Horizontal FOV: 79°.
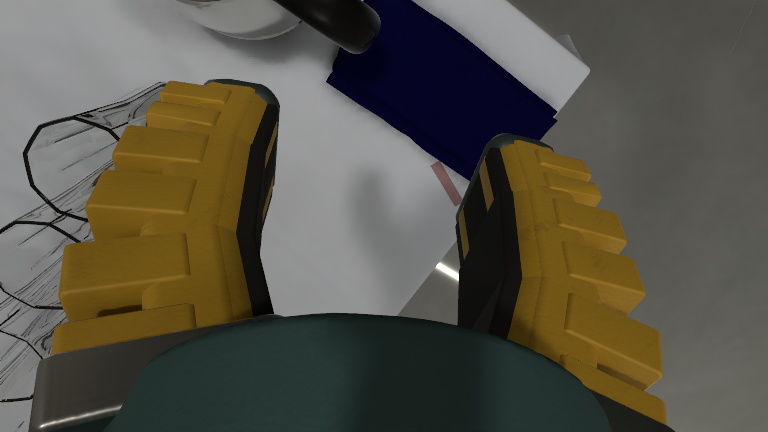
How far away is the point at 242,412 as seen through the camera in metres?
0.04

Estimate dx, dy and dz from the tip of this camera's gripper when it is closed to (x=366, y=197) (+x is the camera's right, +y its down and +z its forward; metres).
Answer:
(-0.015, -0.010, 0.334)

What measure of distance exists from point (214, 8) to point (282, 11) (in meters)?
0.06

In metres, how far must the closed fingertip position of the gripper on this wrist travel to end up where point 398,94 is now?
0.30

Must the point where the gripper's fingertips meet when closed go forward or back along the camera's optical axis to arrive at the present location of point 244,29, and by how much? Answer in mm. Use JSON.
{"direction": "forward", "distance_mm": 207}

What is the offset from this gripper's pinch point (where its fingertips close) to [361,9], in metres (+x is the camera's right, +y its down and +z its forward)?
(-0.011, -0.113, 0.155)

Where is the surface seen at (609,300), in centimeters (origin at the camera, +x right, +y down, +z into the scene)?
(4.1, 1.6, 8.6)

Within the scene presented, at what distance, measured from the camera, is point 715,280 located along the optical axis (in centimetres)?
142.1

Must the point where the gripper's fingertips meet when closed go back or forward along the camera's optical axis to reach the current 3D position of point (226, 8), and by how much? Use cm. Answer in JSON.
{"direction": "forward", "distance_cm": 15.4}

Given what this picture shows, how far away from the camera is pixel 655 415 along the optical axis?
6.5cm

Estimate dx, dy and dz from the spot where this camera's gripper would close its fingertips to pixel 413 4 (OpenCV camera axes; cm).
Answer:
(2.6, -16.4, 26.2)

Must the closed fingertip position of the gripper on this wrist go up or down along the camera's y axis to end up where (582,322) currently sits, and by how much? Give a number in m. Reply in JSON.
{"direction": "down", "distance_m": 0.025}

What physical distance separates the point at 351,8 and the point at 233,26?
9.6 cm

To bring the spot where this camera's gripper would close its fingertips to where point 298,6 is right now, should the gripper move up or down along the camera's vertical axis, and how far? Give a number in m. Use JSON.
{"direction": "up", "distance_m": 0.106}

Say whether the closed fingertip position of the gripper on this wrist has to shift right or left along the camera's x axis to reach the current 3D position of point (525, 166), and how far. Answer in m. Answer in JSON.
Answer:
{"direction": "right", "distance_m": 0.035}

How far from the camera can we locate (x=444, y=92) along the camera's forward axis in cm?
40.9

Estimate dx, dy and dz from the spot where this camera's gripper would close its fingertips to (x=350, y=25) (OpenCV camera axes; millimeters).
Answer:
(-17, -104, 155)

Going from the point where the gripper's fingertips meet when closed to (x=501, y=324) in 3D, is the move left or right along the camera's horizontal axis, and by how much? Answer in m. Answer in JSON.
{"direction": "right", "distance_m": 0.021}

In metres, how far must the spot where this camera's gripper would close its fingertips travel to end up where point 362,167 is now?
0.33

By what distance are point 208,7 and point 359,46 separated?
3.55 inches
